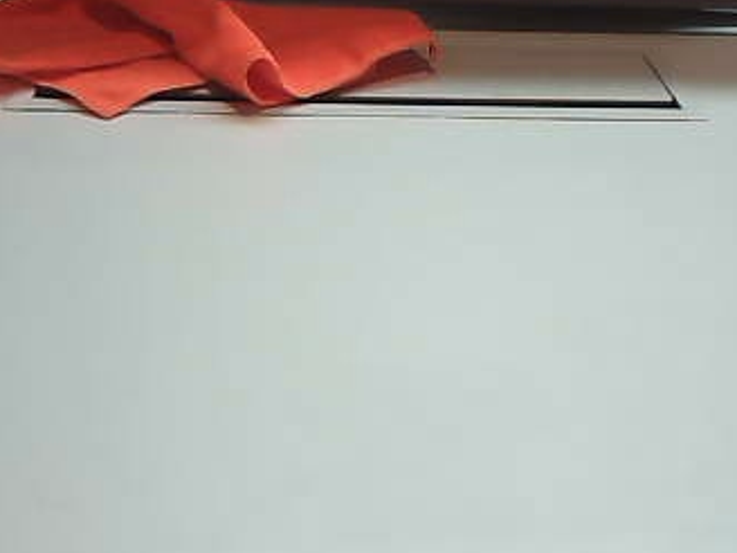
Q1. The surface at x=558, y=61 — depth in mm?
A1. Approx. 667mm.

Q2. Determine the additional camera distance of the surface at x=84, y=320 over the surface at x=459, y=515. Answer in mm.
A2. Approx. 90mm.

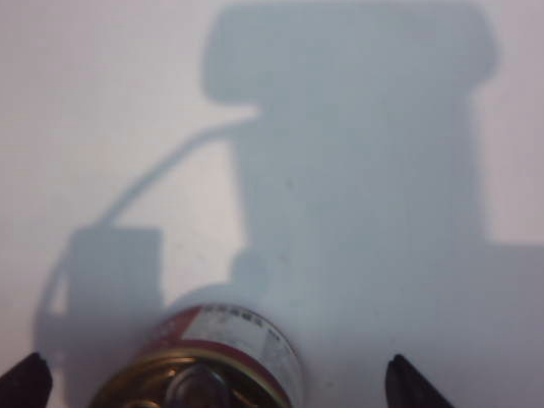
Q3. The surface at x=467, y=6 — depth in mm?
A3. Approx. 133mm.

